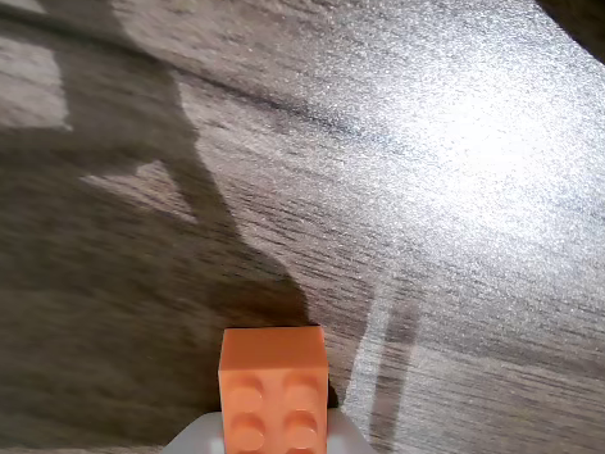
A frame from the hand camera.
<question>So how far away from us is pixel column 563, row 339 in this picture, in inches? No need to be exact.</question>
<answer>3 in.</answer>
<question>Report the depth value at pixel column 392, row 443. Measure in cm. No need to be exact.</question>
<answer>8 cm.</answer>
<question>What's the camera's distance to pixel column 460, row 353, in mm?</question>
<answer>75 mm.</answer>
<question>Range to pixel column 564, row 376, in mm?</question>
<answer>79 mm.</answer>
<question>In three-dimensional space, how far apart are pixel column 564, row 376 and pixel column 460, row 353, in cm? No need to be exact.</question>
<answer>2 cm.</answer>
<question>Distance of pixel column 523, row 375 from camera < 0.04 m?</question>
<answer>Nope.</answer>
